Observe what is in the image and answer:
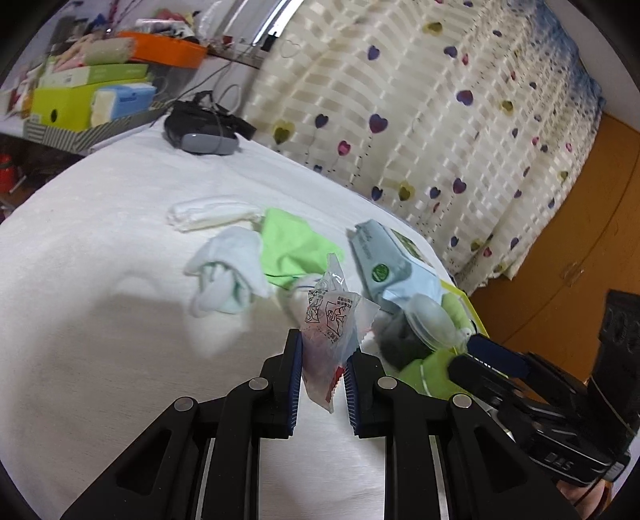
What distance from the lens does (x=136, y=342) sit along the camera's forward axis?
0.408 feet

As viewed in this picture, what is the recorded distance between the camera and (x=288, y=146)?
63.6 centimetres

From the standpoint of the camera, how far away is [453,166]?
0.715 meters

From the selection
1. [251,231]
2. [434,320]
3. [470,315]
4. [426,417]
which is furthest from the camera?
[470,315]

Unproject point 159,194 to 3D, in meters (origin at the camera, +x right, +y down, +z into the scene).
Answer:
(-0.186, -0.090, 0.232)

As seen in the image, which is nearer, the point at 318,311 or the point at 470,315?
the point at 318,311

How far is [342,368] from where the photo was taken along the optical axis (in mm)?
94

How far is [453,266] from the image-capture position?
3.429 ft

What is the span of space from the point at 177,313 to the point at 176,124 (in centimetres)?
33.7

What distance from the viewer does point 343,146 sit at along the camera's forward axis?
68.9 cm

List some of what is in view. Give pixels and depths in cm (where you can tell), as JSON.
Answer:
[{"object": "grey headset", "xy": [200, 136], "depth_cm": 32.1}, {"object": "white sock", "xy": [228, 276], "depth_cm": 16.2}, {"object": "green cloth", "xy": [292, 248], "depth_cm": 24.3}, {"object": "clear plastic packet", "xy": [330, 328]}]

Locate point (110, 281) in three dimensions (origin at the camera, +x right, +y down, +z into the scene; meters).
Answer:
(-0.159, 0.007, 0.137)

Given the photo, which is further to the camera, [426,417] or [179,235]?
[179,235]

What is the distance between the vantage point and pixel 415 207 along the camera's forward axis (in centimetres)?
83.4

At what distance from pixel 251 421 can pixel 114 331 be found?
130 millimetres

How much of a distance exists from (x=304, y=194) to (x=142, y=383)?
0.391 metres

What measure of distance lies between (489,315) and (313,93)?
45.90 inches

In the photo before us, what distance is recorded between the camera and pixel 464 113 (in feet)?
1.925
